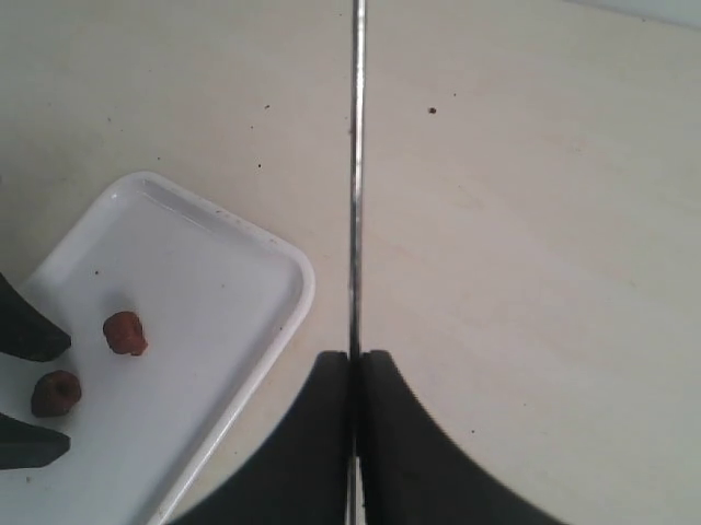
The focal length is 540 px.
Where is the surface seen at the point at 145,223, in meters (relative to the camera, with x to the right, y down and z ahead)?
(-0.134, -0.012, 0.357)

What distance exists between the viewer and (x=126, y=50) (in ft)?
1.534

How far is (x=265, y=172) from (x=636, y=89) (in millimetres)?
217

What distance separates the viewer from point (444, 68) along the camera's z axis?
341 millimetres

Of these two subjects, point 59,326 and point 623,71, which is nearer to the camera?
point 623,71

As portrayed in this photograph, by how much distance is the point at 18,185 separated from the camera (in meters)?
0.425

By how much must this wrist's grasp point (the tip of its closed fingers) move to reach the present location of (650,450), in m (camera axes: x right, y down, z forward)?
(0.115, 0.047, 0.091)

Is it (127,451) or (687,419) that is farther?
(127,451)

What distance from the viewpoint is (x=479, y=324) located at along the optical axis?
256 mm

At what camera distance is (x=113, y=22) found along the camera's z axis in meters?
0.497

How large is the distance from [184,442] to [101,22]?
0.408 meters

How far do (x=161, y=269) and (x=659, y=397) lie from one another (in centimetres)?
27.0

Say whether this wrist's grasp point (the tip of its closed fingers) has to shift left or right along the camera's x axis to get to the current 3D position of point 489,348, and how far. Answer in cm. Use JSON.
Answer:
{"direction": "right", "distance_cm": 6.3}

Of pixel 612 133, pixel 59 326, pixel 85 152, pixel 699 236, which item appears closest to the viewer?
pixel 699 236

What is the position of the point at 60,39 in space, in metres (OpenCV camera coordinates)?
(-0.270, -0.190, 0.512)

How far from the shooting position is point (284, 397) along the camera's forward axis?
270 millimetres

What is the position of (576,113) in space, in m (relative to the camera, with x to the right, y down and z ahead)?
(0.123, -0.070, 0.294)

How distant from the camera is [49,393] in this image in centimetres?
28.9

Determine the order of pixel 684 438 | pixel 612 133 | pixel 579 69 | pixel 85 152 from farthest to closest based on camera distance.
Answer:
pixel 85 152 > pixel 579 69 > pixel 612 133 > pixel 684 438

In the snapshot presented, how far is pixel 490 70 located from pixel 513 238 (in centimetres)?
11.7

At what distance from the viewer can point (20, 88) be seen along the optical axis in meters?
0.493

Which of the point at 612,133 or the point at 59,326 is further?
the point at 59,326

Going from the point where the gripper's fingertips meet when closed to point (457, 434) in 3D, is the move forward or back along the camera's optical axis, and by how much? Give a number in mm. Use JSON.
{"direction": "forward", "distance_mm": 116}

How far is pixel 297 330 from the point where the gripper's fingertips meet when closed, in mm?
168

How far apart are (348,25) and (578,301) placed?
25.4 centimetres

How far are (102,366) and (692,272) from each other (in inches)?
12.05

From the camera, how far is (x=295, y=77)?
382 mm
